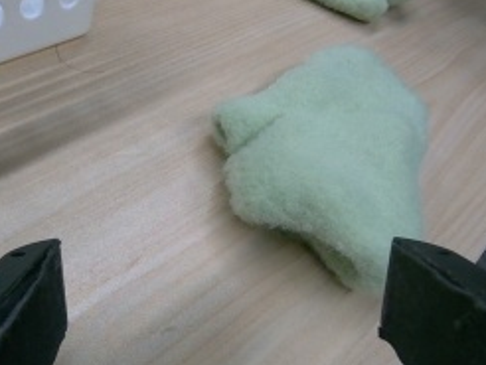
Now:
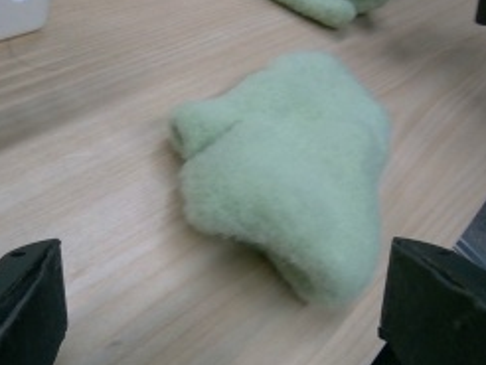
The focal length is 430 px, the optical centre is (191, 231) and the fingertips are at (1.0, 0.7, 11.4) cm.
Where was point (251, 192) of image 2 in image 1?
[296, 182]
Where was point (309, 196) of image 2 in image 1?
[352, 185]
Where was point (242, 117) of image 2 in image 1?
[282, 111]
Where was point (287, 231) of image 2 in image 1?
[333, 220]
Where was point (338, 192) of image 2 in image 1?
[381, 181]
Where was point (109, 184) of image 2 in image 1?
[157, 179]
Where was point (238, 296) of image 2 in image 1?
[284, 284]
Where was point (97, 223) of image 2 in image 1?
[147, 217]
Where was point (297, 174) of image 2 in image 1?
[340, 165]
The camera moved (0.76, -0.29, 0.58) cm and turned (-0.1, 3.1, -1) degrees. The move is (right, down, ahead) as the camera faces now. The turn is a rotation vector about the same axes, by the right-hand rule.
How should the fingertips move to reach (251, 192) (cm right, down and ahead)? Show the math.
In image 1: (296, 182)
Lens distortion: small
With the camera's turn undone = (296, 182) rotated by (0.1, -3.1, 1) degrees = (272, 183)
Parallax in x = 272 - 251 = 21 px
Pixels from centre = 272 - 191 = 81 px
Depth = (focal length * move right - pixels from centre * move ahead) / parallax = (430 * 0.76 - 81 * 0.58) / 21 = (326.8 - 46.98) / 21 = 279.82 / 21 = 13.3 cm
Right of the camera = (x - centre x) * depth / focal length = (251 - 191) * 13.3 / 430 = 1.9 cm
Down from the camera = (y - centre y) * depth / focal length = (192 - 231) * 13.3 / 430 = -1.2 cm
From the fingertips = (right, down, depth) - fingertips = (1.9, -1.2, 13.3) - (1.0, 0.7, 11.4) = (0.9, -1.9, 1.9) cm
If I closed now, would that point be between the fingertips? no
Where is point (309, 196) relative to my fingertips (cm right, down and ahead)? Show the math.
In image 1: (352, 185)
Lens distortion: small
With the camera's turn undone = (352, 185) rotated by (0.1, -3.1, 1) degrees = (327, 188)
Parallax in x = 327 - 309 = 18 px
Pixels from centre = 327 - 191 = 136 px
Depth = (focal length * move right - pixels from centre * move ahead) / parallax = (430 * 0.76 - 136 * 0.58) / 18 = (326.8 - 78.88) / 18 = 247.92 / 18 = 13.8 cm
Right of the camera = (x - centre x) * depth / focal length = (309 - 191) * 13.8 / 430 = 3.8 cm
Down from the camera = (y - centre y) * depth / focal length = (196 - 231) * 13.8 / 430 = -1.1 cm
From the fingertips = (right, down, depth) - fingertips = (3.8, -1.1, 13.8) - (1.0, 0.7, 11.4) = (2.8, -1.8, 2.4) cm
If I closed now, would that point be between the fingertips? no
